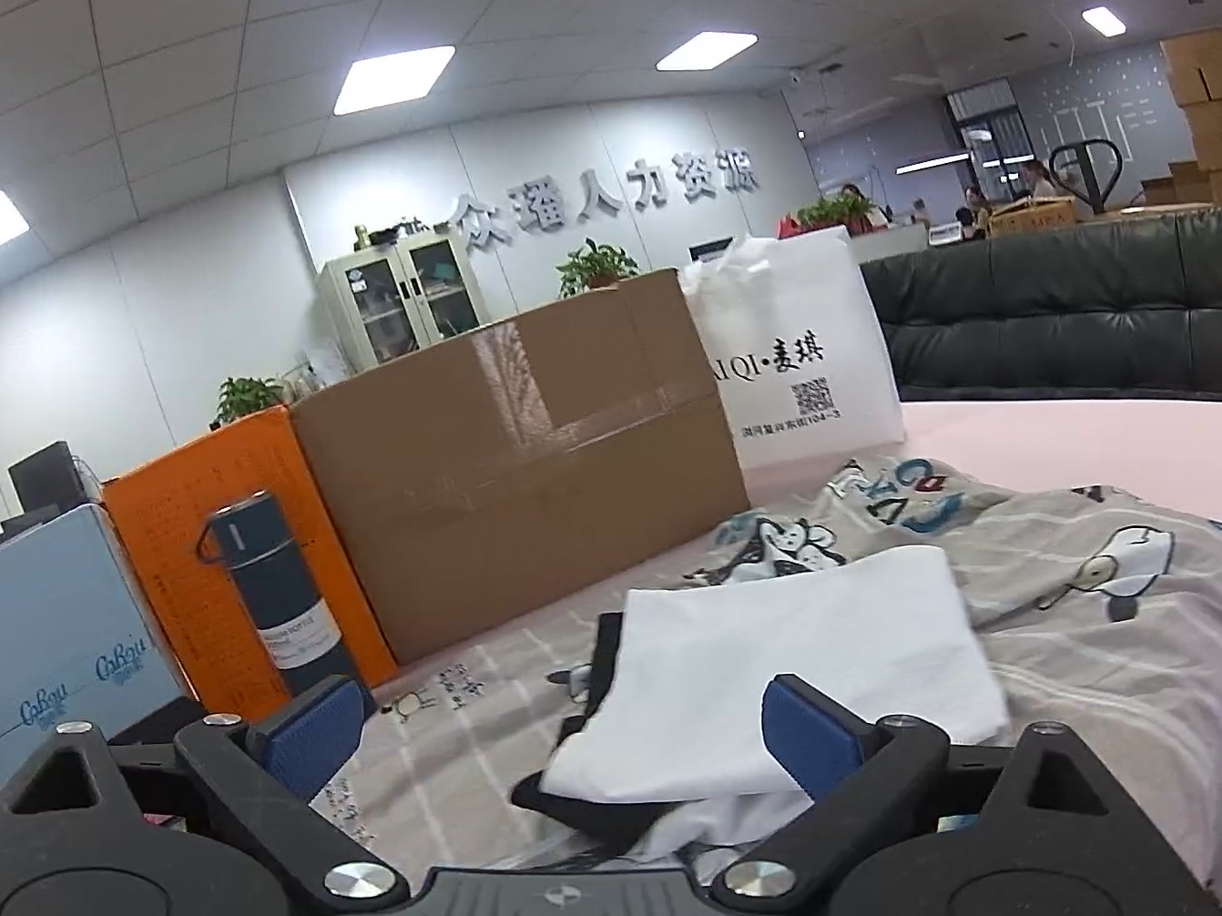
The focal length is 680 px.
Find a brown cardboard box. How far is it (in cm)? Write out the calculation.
Position in the image: (516, 452)
Edge pixels: (340, 537), (715, 387)
Size in pixels = √((715 - 340)² + (537 - 387)²) = 404 px
Actual size ≈ 40.9 cm
Depth = focal length × actual size / size in pixels = 680 × 40.9 / 404 = 68.8 cm
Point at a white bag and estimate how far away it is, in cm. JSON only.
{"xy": [799, 369], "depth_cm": 75.4}
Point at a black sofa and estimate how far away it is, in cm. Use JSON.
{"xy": [1081, 324], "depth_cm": 120.6}
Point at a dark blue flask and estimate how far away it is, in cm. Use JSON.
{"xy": [275, 598], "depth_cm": 52.0}
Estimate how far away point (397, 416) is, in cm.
61.6
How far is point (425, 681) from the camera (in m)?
0.583
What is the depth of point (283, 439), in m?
0.583
